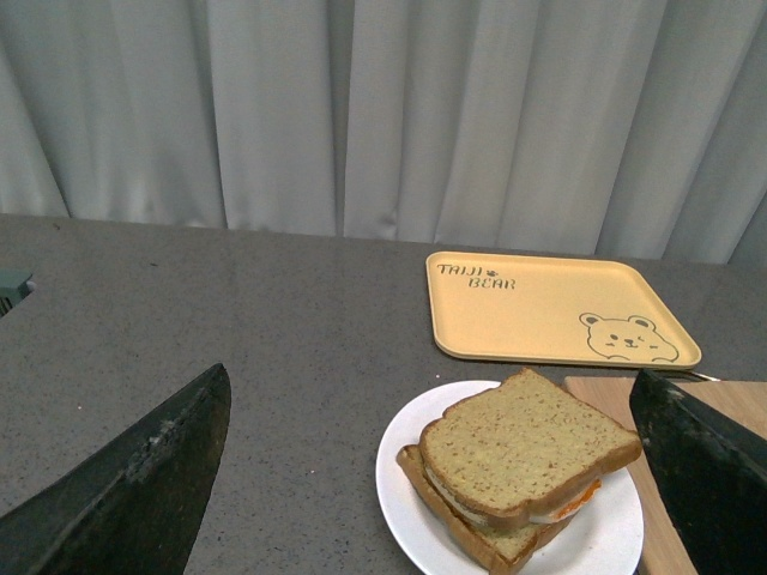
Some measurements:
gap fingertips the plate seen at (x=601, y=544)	31.6cm
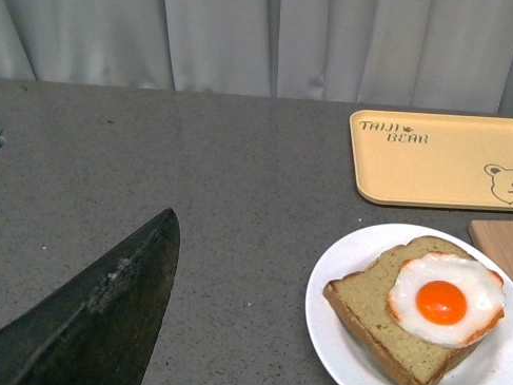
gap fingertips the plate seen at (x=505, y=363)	31.7cm
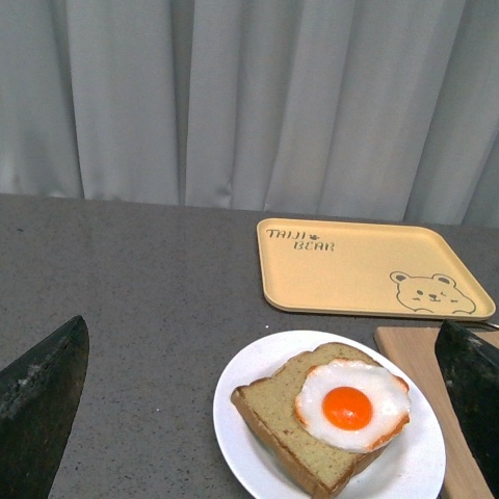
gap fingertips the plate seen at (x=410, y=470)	31.5cm
